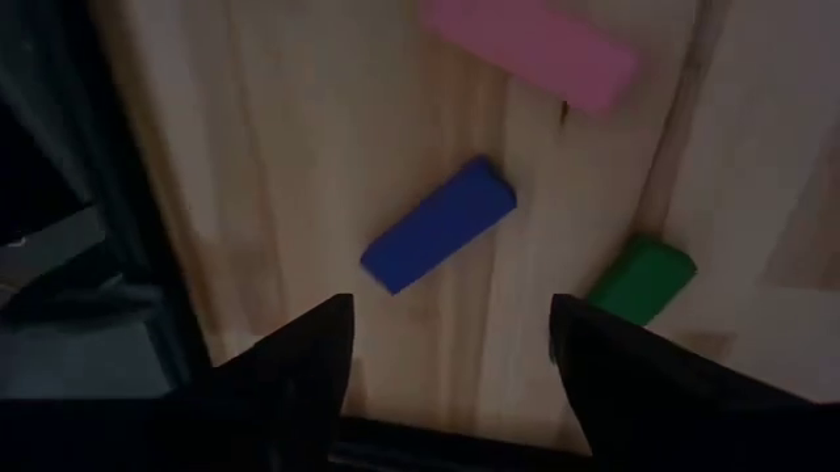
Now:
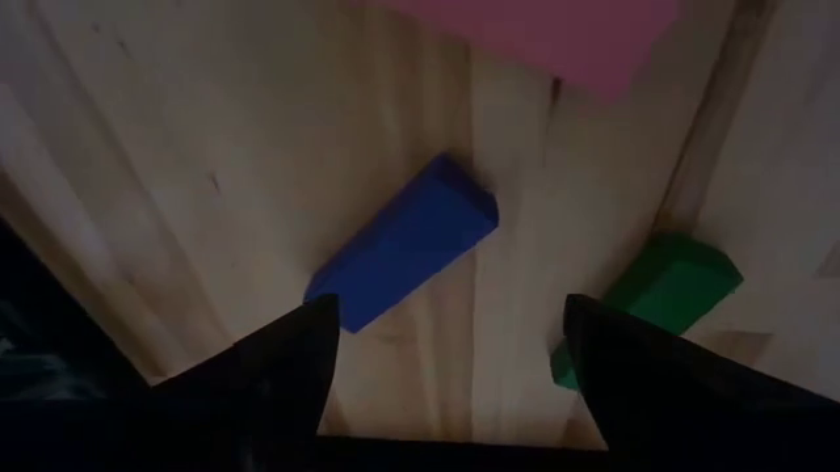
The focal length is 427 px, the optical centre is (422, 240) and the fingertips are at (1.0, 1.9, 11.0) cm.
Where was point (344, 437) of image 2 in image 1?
[361, 419]
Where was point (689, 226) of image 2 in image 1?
[659, 229]
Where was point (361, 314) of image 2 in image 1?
[400, 277]
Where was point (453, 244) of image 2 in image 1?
[478, 221]
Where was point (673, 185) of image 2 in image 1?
[646, 193]
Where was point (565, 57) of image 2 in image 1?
[570, 86]
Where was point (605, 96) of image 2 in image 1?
[596, 116]
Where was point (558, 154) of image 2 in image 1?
[564, 163]
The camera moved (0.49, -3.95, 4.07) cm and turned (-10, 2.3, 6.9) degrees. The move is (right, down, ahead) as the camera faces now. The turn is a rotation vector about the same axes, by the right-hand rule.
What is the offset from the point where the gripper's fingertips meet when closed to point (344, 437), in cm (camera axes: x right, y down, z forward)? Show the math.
In image 1: (361, 419)
Lens distortion: small
With the camera's turn undone = (361, 419) rotated by (10, -2.3, -6.9) degrees = (364, 344)
Parallax in y = 344 - 437 = -93 px
Pixels from centre = 344 - 240 = 104 px
Depth = (focal length * move down - pixels from centre * move ahead) / parallax = (427 * (-3.95) - 104 * 4.07) / (-93) = (-1686.65 - 423.28) / (-93) = -2109.93 / (-93) = 22.7 cm
Right of the camera = (x - centre x) * depth / focal length = (344 - 422) * 22.7 / 427 = -4.1 cm
Down from the camera = (y - centre y) * depth / focal length = (437 - 240) * 22.7 / 427 = 10.5 cm
From the fingertips = (right, down, depth) - fingertips = (-4.1, 10.5, 22.7) - (1.0, 1.9, 11.0) = (-5.1, 8.6, 11.7) cm
Between the fingers? no
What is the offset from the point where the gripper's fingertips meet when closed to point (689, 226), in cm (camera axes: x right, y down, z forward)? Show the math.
In image 1: (659, 229)
Lens distortion: small
With the camera's turn undone = (659, 229) rotated by (10, -2.3, -6.9) degrees = (635, 127)
Parallax in y = 127 - 226 = -99 px
Pixels from centre = 127 - 240 = -113 px
Depth = (focal length * move down - pixels from centre * move ahead) / parallax = (427 * (-3.95) - (-113) * 4.07) / (-99) = (-1686.65 - (-459.91)) / (-99) = -1226.74 / (-99) = 12.4 cm
Right of the camera = (x - centre x) * depth / focal length = (689 - 422) * 12.4 / 427 = 7.8 cm
Down from the camera = (y - centre y) * depth / focal length = (226 - 240) * 12.4 / 427 = -0.4 cm
From the fingertips = (right, down, depth) - fingertips = (7.8, -0.4, 12.4) - (1.0, 1.9, 11.0) = (6.8, -2.3, 1.4) cm
Between the fingers? no
